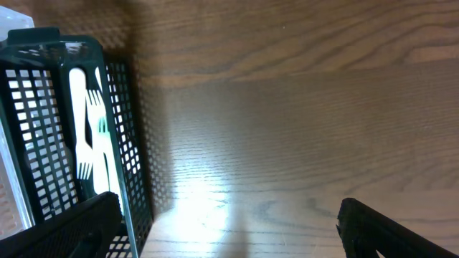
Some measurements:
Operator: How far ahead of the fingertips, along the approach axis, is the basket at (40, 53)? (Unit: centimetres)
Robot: The basket at (40, 53) is 20.0 centimetres ahead.
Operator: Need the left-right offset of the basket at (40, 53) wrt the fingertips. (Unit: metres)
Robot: I'd say 0.214 metres to the left.
